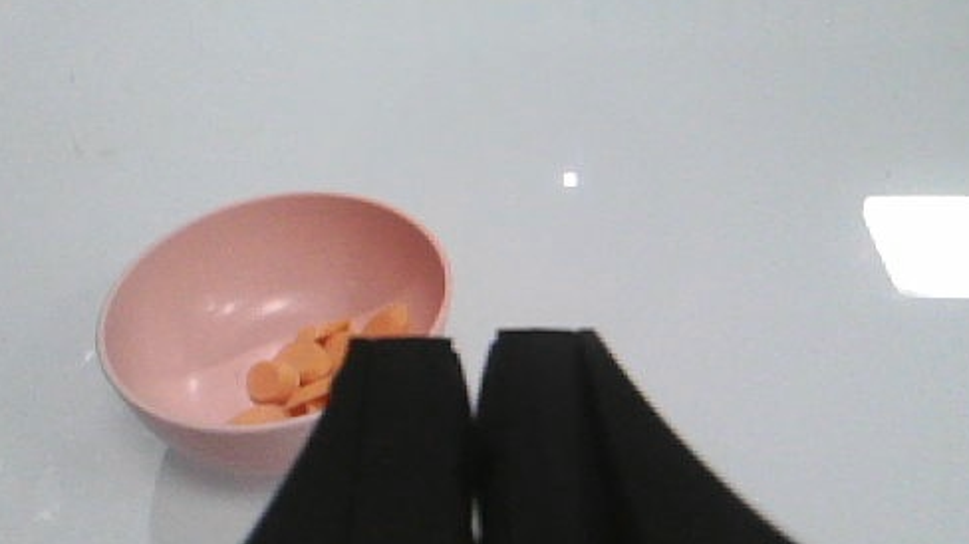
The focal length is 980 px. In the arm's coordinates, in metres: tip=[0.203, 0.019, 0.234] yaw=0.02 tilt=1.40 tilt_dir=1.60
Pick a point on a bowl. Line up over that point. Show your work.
Bowl: at (207, 306)
Where the gripper would land: (475, 408)
Gap right in the picture ≈ -0.123 m
Gap up in the picture ≈ 0.232 m
Picture right, in the arm's axes = (cos(yaw), sin(yaw)) = (cos(0.02), sin(0.02)) = (1.000, 0.020)
Picture up, in the arm's axes = (-sin(yaw), cos(yaw)) = (-0.020, 1.000)
Move = gap right × picture right + gap up × picture up = -0.123 × (1.000, 0.020) + 0.232 × (-0.020, 1.000) = (-0.128, 0.230) m
Target = tip + move = (0.203, 0.019) + (-0.128, 0.230) = (0.075, 0.249) m
Length of the move = √((-0.128)² + 0.230²) = 0.263 m
Already lined up (within 0.02 m)? 0.263 ≥ 0.02, so no
